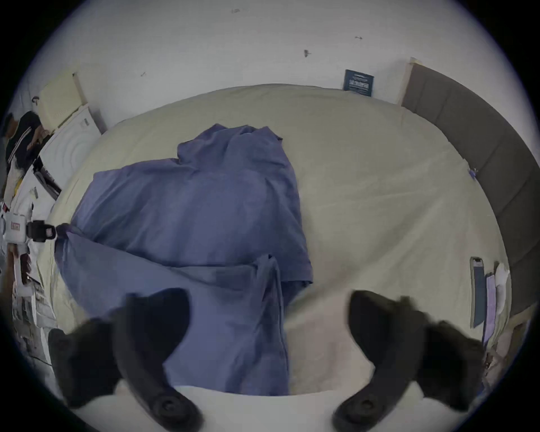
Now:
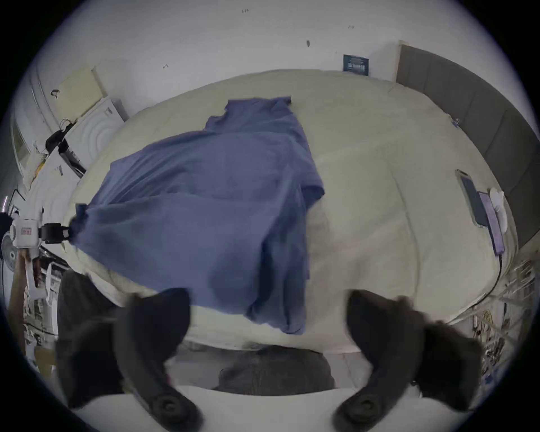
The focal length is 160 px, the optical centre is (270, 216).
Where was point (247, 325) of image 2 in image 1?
out of view
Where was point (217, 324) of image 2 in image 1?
out of view
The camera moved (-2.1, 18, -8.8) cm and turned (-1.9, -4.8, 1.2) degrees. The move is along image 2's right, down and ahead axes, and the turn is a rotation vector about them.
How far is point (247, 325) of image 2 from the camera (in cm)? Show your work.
Same point in image 1: out of view, so can't triangulate
Estimated depth ≈ 13.9 cm
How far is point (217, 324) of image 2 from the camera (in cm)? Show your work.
Same point in image 1: out of view, so can't triangulate
Estimated depth ≈ 14.2 cm
